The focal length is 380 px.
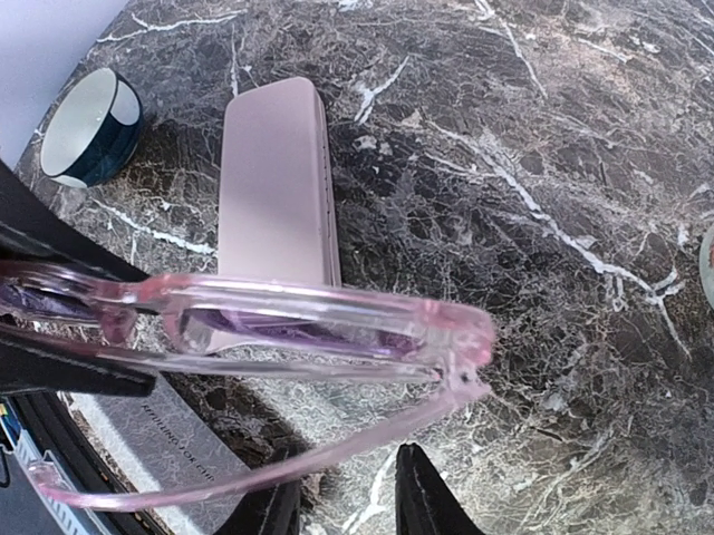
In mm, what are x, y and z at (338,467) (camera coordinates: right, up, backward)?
(-5, -120, -209)

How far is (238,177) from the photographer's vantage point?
236mm

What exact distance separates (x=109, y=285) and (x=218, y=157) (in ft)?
0.76

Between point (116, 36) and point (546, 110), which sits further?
point (116, 36)

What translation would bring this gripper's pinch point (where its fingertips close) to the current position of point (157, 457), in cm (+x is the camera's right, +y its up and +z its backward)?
(-9.6, -4.4, -6.9)

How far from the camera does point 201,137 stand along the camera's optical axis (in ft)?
0.96

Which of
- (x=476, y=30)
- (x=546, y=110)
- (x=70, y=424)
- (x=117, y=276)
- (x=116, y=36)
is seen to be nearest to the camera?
(x=117, y=276)

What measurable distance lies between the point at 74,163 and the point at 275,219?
19.2cm

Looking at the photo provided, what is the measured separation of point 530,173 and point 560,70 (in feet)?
0.31

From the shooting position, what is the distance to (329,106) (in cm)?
26.6

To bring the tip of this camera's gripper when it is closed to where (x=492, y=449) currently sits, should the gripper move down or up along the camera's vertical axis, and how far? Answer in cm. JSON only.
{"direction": "down", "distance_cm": 5.0}

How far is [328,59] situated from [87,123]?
8.38 inches

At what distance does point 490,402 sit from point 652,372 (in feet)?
0.34

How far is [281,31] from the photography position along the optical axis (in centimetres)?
30.0

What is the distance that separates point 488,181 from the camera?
0.22 m

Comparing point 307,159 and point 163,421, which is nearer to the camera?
point 163,421

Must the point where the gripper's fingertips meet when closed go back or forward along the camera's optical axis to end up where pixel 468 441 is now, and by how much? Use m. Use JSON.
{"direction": "forward", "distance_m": 0.100}

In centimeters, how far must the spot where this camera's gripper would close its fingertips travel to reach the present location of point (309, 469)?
14.1

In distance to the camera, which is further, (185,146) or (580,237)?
(185,146)

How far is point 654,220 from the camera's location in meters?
0.19

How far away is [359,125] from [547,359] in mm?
194

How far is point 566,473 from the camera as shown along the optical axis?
17.3 cm

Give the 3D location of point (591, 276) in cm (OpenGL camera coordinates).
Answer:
(14.4, -0.5, -19.4)

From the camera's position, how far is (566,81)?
222 millimetres

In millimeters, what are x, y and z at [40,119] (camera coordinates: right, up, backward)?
(-453, 220, -411)

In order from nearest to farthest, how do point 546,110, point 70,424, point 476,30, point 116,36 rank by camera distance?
point 546,110 → point 476,30 → point 70,424 → point 116,36

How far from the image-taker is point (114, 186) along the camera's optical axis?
314 millimetres
